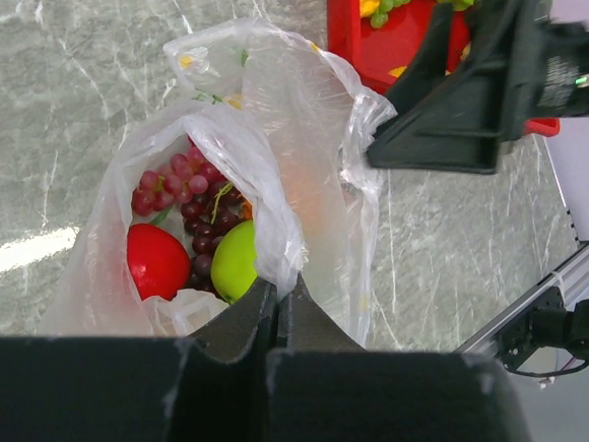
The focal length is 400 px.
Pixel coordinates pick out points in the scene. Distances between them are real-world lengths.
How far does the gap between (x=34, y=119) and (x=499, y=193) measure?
0.679 meters

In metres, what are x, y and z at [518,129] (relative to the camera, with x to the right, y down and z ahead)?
(0.135, -0.055, 0.236)

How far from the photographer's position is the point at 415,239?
0.579 m

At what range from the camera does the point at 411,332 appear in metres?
0.554

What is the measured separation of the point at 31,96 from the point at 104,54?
8.1 centimetres

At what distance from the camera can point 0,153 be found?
35.3 centimetres

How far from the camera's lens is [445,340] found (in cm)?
58.4

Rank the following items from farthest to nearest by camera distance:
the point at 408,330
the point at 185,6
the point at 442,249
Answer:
the point at 442,249, the point at 408,330, the point at 185,6

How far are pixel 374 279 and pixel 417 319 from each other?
97mm

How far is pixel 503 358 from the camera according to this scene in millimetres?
632

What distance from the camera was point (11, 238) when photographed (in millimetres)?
350

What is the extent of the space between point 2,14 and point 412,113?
1.253ft

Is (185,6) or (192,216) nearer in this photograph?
(192,216)

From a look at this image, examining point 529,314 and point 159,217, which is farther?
point 529,314

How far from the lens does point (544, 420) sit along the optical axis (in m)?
0.674

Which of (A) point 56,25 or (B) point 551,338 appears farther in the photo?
(B) point 551,338

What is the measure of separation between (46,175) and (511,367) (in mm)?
703

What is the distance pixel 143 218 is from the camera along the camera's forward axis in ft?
1.299

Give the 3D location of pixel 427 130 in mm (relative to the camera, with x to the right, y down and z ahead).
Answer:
(81, -55, 241)

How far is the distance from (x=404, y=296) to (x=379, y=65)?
333 millimetres

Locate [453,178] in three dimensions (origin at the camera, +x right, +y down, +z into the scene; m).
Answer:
(0.255, -0.068, 0.633)

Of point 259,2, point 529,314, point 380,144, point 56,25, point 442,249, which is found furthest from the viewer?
point 529,314

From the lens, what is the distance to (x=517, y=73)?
0.218 meters
